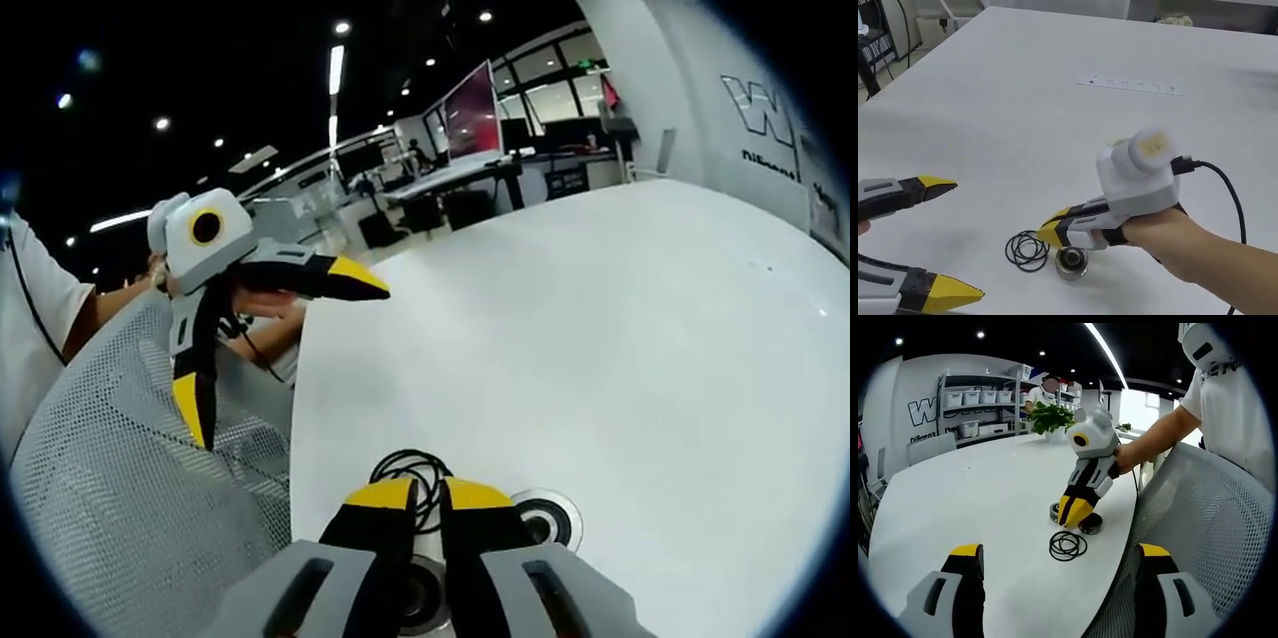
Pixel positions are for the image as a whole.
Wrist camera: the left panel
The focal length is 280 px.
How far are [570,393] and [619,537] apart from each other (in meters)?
0.095

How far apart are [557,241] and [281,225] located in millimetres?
3877

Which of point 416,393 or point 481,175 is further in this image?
point 481,175

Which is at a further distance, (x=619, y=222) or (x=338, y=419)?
(x=619, y=222)

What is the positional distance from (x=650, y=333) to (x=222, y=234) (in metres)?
0.325

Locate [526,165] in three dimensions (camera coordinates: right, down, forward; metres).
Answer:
(0.559, -0.970, 1.333)

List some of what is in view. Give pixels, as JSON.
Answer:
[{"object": "rings", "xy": [413, 468]}]

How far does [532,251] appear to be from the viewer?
32.9 centimetres

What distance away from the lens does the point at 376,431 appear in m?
0.185

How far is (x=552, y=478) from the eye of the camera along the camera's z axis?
120 millimetres

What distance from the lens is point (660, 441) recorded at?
0.105 meters

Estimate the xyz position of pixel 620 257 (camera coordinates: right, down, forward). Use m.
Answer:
(0.216, -0.087, 0.255)

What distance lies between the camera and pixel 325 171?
11.433 feet

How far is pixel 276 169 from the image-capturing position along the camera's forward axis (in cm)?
342.4

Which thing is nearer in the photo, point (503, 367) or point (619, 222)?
point (503, 367)

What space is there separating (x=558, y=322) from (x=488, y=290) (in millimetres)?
93

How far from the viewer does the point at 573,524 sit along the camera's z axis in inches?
3.32

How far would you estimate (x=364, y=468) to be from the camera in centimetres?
16.3
